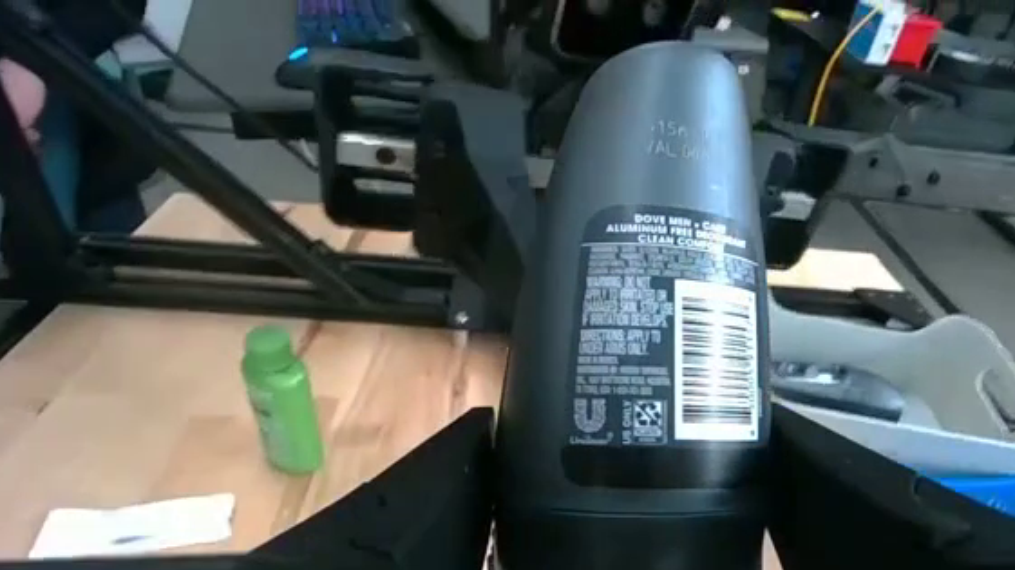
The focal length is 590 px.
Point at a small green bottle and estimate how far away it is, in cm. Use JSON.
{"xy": [277, 379], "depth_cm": 31.3}
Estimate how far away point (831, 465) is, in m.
0.079
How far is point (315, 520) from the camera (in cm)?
6.5
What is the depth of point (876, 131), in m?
3.260
